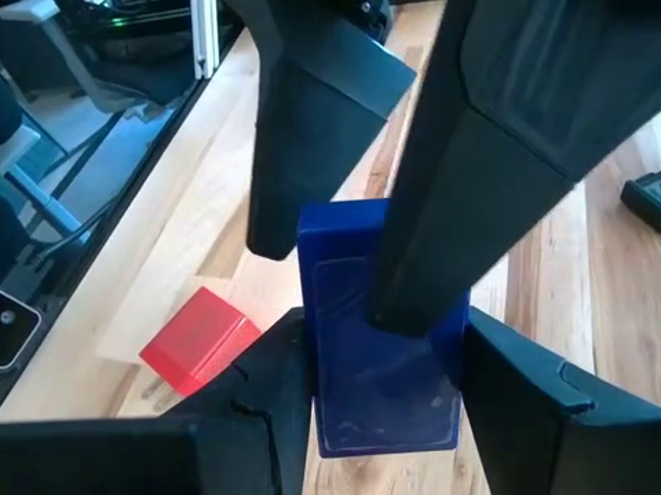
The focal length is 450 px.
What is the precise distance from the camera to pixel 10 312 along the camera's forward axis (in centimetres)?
31.3

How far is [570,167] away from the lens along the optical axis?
0.202 feet

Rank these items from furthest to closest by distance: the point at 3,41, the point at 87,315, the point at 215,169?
the point at 3,41 → the point at 215,169 → the point at 87,315

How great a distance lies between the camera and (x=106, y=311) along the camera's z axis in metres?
0.33

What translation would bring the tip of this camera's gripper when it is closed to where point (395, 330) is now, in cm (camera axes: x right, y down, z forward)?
(-0.5, -0.5, -3.7)

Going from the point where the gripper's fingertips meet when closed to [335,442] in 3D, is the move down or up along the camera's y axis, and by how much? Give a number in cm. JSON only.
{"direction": "down", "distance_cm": 2.4}

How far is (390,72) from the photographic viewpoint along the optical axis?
134mm

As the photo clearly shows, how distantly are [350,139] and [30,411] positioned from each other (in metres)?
0.30

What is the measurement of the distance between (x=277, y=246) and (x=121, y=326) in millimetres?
246

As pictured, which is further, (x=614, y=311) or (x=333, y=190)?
(x=614, y=311)

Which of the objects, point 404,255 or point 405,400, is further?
point 405,400

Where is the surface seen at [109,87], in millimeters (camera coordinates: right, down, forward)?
(-644, -469, 1322)

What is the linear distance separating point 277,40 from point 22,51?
266.8 centimetres

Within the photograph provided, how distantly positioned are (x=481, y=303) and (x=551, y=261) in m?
0.05

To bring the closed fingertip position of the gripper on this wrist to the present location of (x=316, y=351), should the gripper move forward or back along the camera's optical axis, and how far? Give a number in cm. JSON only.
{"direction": "back", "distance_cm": 1.8}

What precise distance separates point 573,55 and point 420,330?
4.5 centimetres

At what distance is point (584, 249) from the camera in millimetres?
256

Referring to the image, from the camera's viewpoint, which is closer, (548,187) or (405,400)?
(548,187)

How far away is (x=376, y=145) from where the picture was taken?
358 millimetres

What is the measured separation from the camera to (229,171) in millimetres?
390

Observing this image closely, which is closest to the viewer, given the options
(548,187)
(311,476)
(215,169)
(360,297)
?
(548,187)

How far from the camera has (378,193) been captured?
1.074 feet

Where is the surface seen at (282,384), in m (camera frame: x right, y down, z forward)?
(-0.007, 0.021, 0.068)

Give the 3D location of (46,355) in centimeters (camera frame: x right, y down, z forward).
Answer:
(-20.2, 7.7, 32.3)

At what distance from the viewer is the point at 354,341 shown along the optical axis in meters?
0.09

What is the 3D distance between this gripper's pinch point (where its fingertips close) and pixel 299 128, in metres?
0.06

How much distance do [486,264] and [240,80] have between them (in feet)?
1.50
